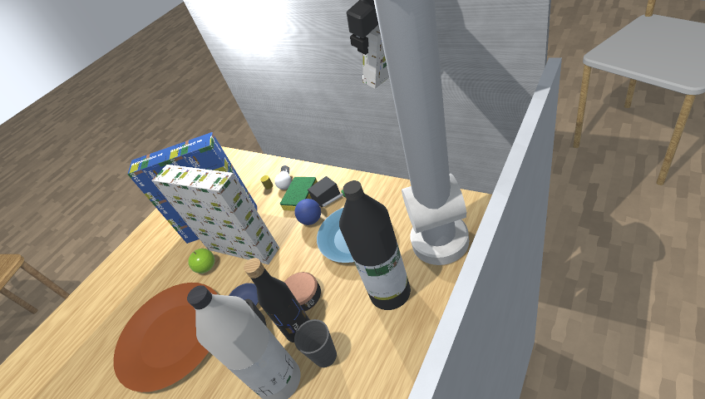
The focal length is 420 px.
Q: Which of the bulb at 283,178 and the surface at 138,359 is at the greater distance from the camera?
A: the bulb at 283,178
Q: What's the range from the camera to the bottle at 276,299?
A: 75.5 centimetres
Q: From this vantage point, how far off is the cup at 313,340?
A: 81.2 centimetres
